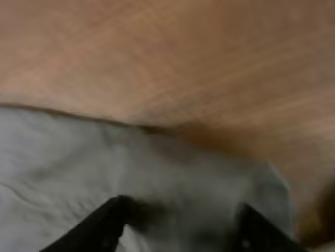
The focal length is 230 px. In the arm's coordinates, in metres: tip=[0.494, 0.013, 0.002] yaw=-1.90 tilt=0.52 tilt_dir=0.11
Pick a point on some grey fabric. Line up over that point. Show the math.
Grey fabric: at (95, 168)
Where the gripper would land: (180, 203)
Offset right in the image ≈ -0.047 m
Offset up in the image ≈ 0.013 m
Image right, in the arm's axes = (cos(yaw), sin(yaw)) = (cos(-1.90), sin(-1.90)) = (-0.323, -0.946)
Image up, in the arm's axes = (-sin(yaw), cos(yaw)) = (0.946, -0.323)
Move = offset right × image right + offset up × image up = -0.047 × (-0.323, -0.946) + 0.013 × (0.946, -0.323) = (0.027, 0.040) m
Goal = tip + move = (0.494, 0.013) + (0.027, 0.040) = (0.521, 0.053) m
Distance to move = √(0.027² + 0.040²) = 0.048 m
Lined up before the move (within 0.02 m)? 0.048 ≥ 0.02, so no
